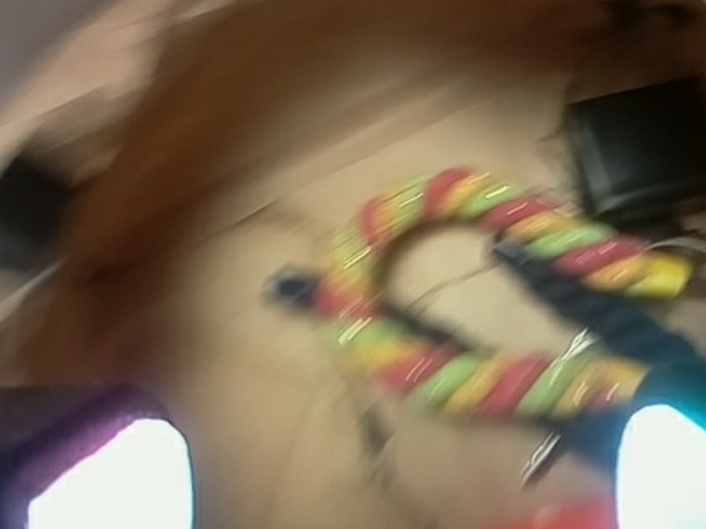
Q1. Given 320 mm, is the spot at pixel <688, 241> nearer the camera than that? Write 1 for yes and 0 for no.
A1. 1

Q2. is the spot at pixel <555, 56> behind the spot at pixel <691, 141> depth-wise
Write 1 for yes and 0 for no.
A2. 1

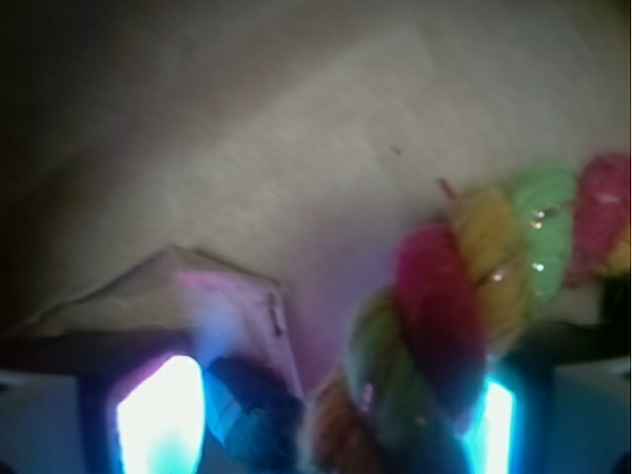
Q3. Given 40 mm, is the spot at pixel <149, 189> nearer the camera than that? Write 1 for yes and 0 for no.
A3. 0

